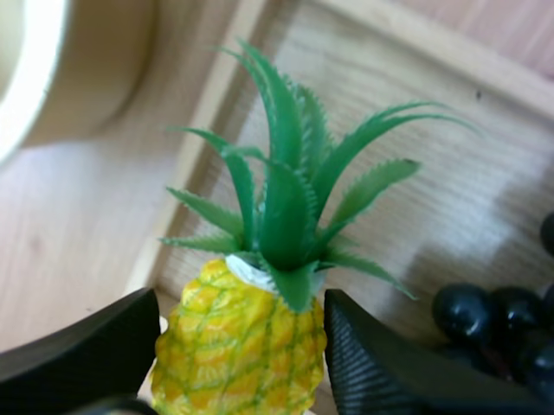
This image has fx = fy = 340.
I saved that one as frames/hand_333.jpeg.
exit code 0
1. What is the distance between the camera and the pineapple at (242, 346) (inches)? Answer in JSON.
{"value_in": 3.6}
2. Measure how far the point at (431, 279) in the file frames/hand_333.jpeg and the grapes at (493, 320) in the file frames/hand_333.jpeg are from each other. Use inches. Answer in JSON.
{"value_in": 1.1}
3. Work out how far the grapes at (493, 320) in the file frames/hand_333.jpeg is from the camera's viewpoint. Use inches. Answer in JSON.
{"value_in": 4.4}
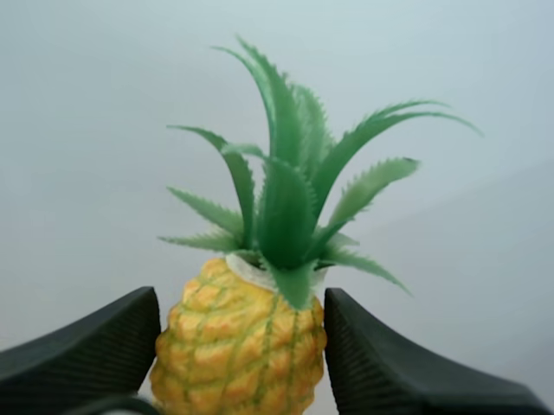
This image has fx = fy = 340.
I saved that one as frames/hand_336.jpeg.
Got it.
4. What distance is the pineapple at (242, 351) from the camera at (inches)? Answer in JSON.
{"value_in": 3.6}
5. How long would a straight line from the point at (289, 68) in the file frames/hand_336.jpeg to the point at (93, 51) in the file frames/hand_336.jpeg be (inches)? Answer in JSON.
{"value_in": 5.5}
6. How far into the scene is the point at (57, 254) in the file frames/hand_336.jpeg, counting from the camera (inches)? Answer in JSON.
{"value_in": 13.1}
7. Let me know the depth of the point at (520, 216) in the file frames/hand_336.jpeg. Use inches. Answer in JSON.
{"value_in": 10.5}
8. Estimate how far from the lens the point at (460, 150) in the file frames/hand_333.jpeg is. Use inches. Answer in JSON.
{"value_in": 4.9}
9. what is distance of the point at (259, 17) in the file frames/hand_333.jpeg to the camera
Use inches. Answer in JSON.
{"value_in": 4.7}
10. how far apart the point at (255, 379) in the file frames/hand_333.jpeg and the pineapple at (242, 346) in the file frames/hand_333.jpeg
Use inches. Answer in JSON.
{"value_in": 0.4}
